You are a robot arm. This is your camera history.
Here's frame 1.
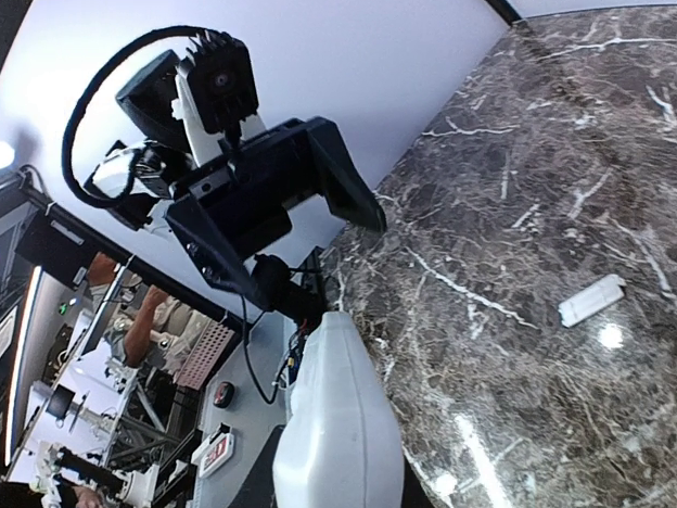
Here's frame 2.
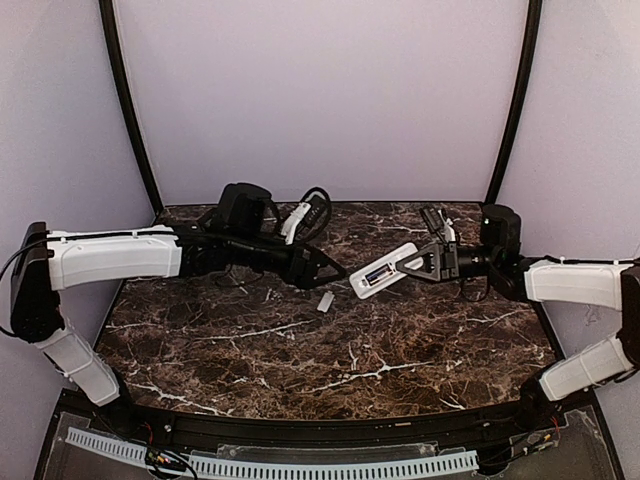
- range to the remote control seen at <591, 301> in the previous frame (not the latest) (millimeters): 255
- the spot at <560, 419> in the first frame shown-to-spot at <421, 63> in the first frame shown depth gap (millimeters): 492
